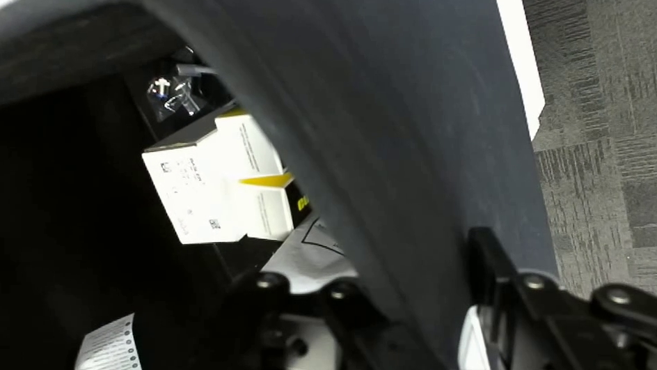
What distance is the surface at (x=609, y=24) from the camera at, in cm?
115.7
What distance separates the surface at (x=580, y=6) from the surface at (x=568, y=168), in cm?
41.3
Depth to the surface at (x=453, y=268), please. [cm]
14.8
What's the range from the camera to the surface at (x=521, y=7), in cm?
111.6
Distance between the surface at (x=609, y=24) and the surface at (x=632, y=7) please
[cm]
5.5
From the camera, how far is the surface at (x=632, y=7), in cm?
112.2
